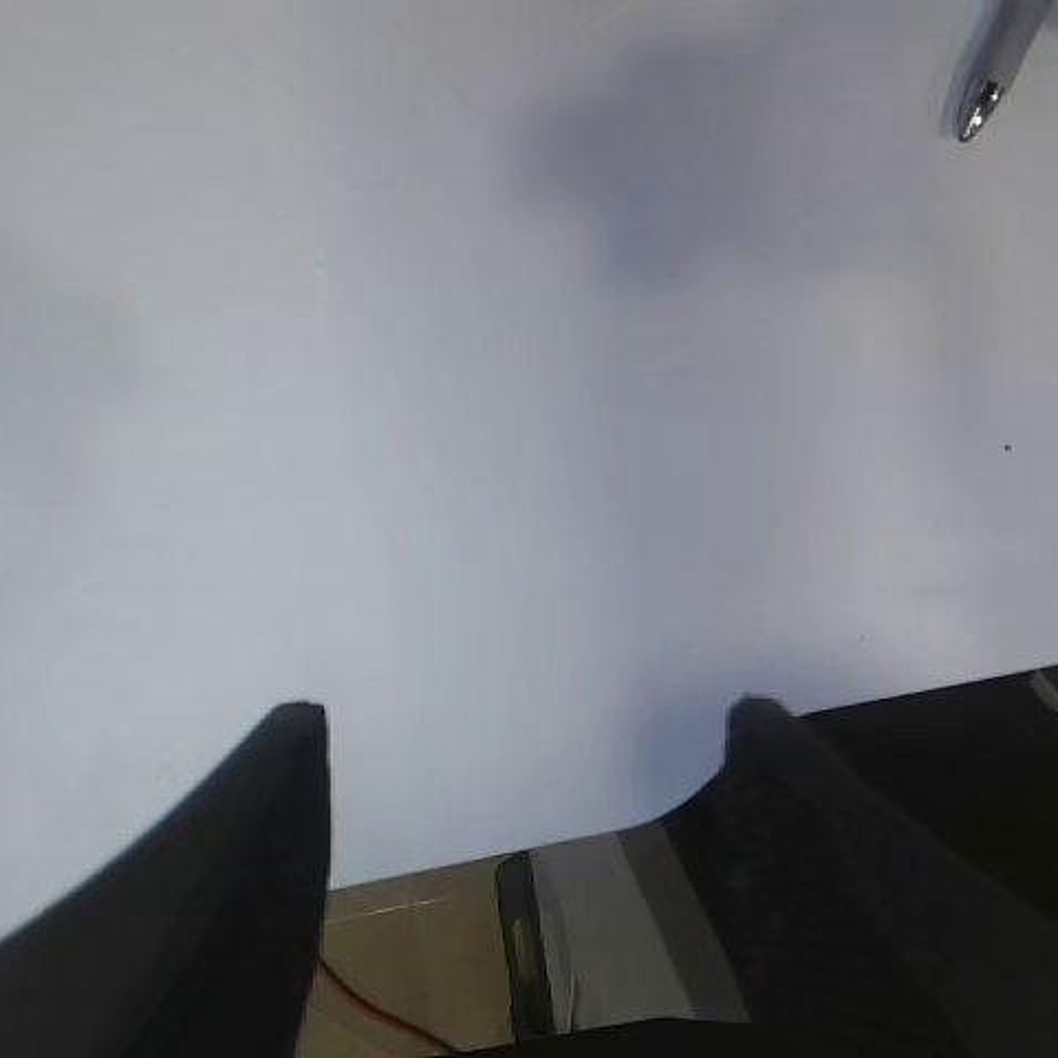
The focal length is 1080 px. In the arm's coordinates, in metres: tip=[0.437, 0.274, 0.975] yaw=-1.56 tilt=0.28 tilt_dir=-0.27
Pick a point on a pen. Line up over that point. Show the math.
Pen: at (986, 67)
Where the gripper would land: (461, 531)
Offset right in the picture ≈ 0.147 m
Offset up in the picture ≈ 0.133 m
Picture right, in the arm's axes = (cos(yaw), sin(yaw)) = (cos(-1.56), sin(-1.56)) = (0.011, -1.000)
Picture up, in the arm's axes = (-sin(yaw), cos(yaw)) = (1.000, 0.011)
Move = offset right × picture right + offset up × picture up = 0.147 × (0.011, -1.000) + 0.133 × (1.000, 0.011) = (0.135, -0.146) m
Target = tip + move = (0.437, 0.274) + (0.135, -0.146) = (0.572, 0.128) m
Distance to move = √(0.135² + (-0.146)²) = 0.199 m
Lined up before moving (within 0.02 m)? 0.199 ≥ 0.02, so no
